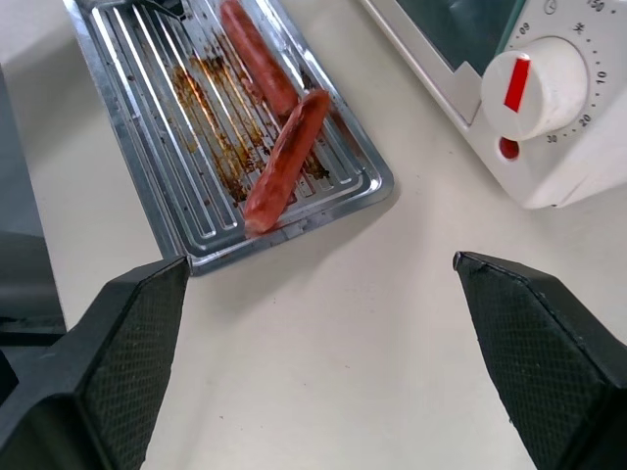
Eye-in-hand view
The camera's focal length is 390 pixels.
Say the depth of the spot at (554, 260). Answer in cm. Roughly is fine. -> About 22 centimeters.
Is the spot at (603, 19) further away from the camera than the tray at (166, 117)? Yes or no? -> No.
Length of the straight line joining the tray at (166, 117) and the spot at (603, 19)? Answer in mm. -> About 232 millimeters.
